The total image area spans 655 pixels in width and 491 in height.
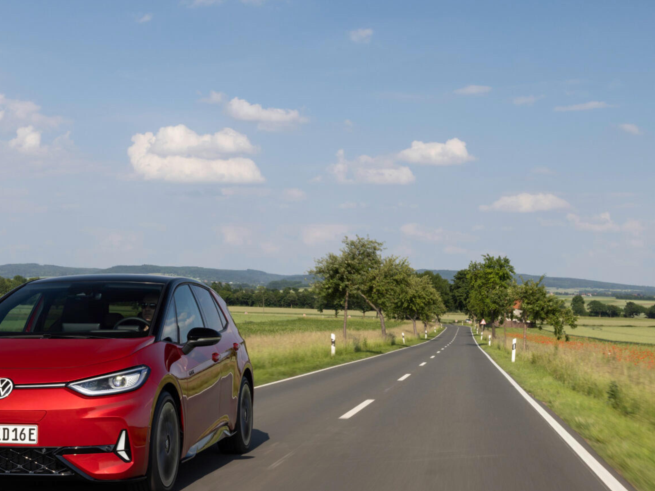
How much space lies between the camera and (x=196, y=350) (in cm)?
654

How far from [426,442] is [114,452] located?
5.02 metres

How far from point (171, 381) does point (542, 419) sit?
8.06 meters

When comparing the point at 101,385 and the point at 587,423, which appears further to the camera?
the point at 587,423

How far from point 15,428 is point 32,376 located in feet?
1.17

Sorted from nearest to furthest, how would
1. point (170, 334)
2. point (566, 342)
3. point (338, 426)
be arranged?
point (170, 334)
point (338, 426)
point (566, 342)

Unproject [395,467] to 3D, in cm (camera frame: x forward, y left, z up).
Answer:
(740, -65, -214)

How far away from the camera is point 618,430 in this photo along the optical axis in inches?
433

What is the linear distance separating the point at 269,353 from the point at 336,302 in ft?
66.7

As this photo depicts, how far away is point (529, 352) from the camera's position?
35472mm

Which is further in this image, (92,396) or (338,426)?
(338,426)

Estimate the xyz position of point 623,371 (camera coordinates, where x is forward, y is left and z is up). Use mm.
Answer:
(18949, -6990, -3024)

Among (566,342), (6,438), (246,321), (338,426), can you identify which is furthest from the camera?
(246,321)

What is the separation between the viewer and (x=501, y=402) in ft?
48.4

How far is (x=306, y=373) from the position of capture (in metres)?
21.0

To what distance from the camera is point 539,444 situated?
938cm

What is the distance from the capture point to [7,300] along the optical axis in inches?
250

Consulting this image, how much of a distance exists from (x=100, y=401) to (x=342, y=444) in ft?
14.2

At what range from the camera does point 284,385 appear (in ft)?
55.3

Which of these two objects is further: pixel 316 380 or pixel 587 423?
pixel 316 380

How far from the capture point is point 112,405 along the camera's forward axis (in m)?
4.93

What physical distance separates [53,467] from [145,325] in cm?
141

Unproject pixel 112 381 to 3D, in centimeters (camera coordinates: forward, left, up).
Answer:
(505, 146, -92)
